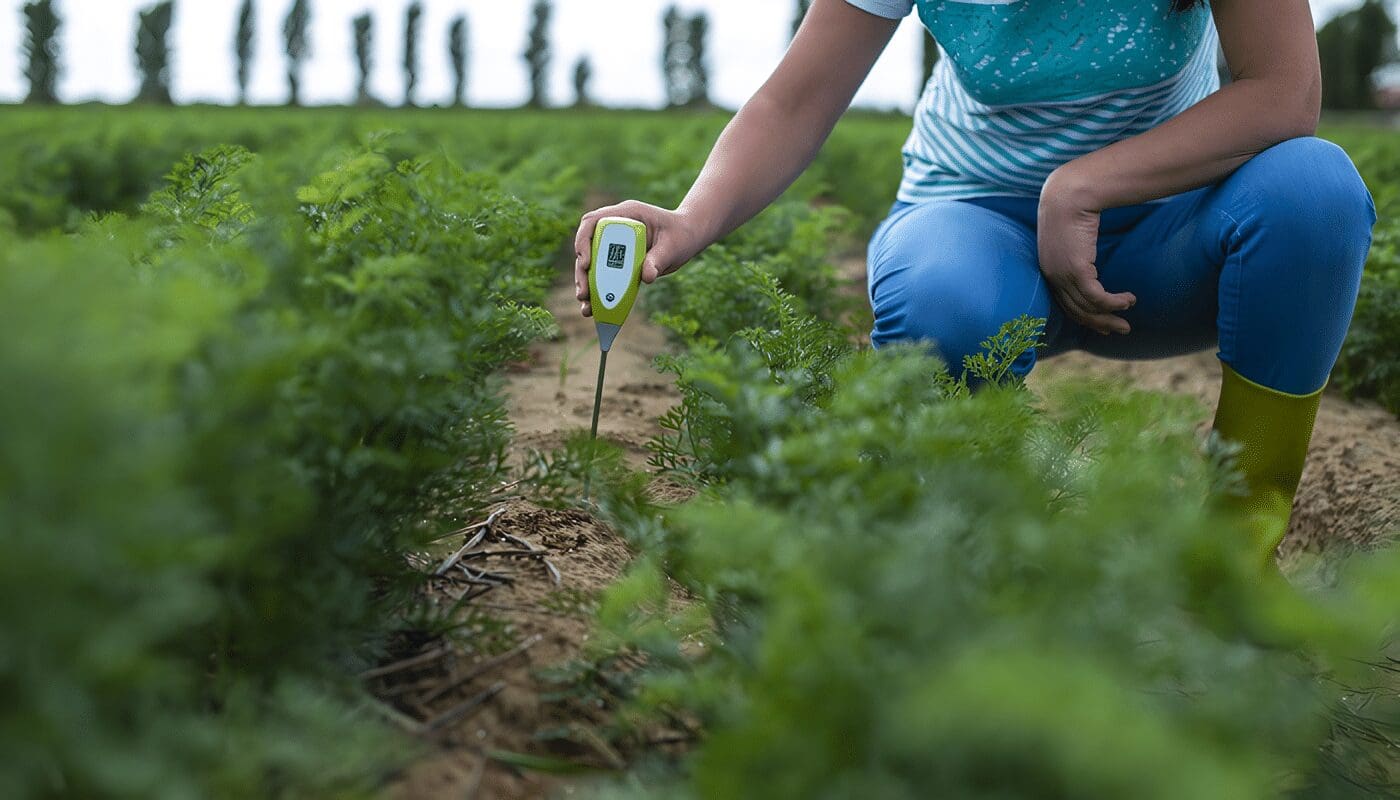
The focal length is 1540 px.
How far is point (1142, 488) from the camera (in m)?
1.074
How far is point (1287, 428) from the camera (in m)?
1.602
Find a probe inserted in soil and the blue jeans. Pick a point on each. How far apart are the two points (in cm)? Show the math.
Probe inserted in soil: at (612, 290), depth ≈ 147.7 cm
Blue jeans: at (1162, 255), depth ≈ 168.2 cm
Difference across the image ≈ 59.3 cm
Depth difference = 168.2 − 147.7 = 20.5 cm
Total distance = √(difference across the image² + depth difference²) = √(59.3² + 20.5²) = 62.7 cm
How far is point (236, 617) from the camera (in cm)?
111.6
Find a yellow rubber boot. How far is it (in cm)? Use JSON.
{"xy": [1266, 451], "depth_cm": 160.6}
